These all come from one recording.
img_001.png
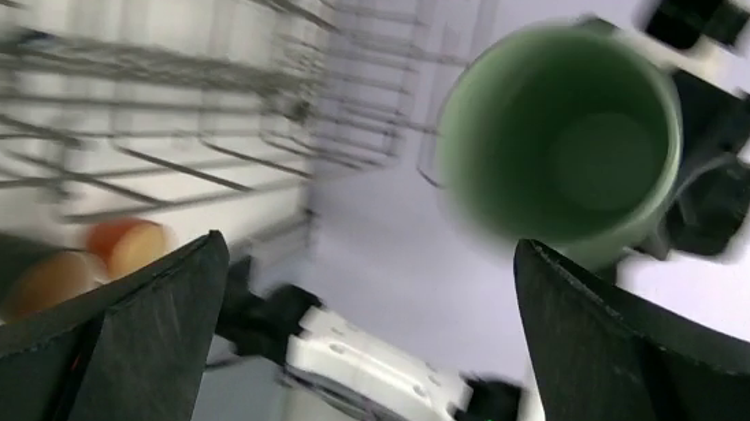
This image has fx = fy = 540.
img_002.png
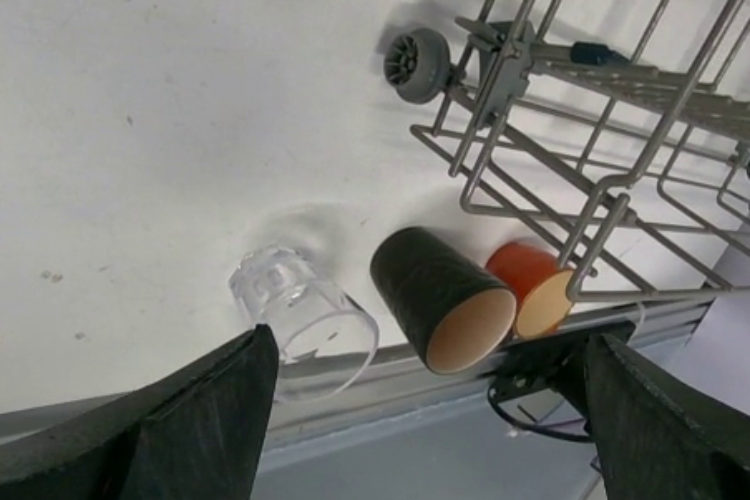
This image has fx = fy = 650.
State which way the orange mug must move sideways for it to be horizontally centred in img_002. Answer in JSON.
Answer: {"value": "left"}
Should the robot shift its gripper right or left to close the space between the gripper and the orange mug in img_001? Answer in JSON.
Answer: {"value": "left"}
